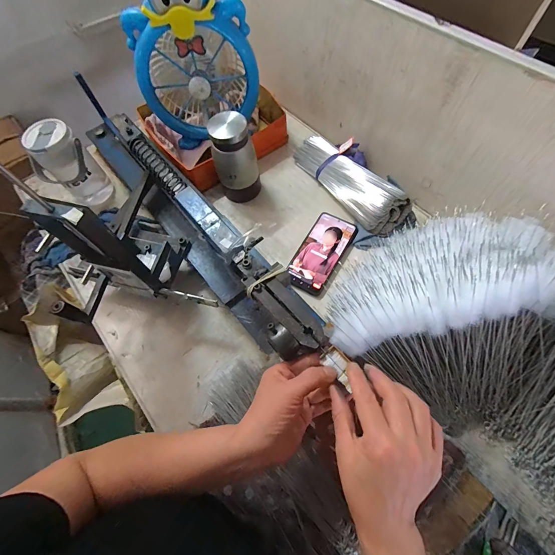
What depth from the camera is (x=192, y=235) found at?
52.3 cm

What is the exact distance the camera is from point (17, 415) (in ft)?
2.85

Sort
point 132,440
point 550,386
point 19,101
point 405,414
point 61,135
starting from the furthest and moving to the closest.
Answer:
1. point 19,101
2. point 61,135
3. point 550,386
4. point 132,440
5. point 405,414

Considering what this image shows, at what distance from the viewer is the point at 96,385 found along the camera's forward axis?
636 mm

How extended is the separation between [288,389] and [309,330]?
0.220 feet

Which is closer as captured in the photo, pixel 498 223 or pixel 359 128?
pixel 498 223

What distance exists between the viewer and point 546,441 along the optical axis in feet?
1.28

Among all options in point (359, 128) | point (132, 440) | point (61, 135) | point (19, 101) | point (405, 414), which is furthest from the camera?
point (19, 101)

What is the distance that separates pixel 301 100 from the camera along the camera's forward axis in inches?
26.55

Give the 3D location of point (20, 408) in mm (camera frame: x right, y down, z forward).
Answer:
(-765, 392, 885)

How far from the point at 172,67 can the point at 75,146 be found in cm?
28.6

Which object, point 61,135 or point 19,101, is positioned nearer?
point 61,135

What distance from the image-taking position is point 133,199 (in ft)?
1.74

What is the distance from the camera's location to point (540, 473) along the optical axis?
38.7 centimetres

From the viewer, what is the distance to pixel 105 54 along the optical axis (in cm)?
89.3

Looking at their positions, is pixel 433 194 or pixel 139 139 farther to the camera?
pixel 433 194

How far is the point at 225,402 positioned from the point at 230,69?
0.68 m

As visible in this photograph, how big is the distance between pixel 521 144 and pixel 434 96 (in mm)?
139

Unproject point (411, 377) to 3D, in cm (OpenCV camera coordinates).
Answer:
(18.5, 13.8, 40.8)

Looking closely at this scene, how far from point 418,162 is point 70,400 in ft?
2.65

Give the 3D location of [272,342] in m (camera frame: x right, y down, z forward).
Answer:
(-0.005, 0.073, 0.330)

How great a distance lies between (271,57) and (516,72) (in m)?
0.49

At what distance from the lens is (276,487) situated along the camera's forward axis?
394 millimetres
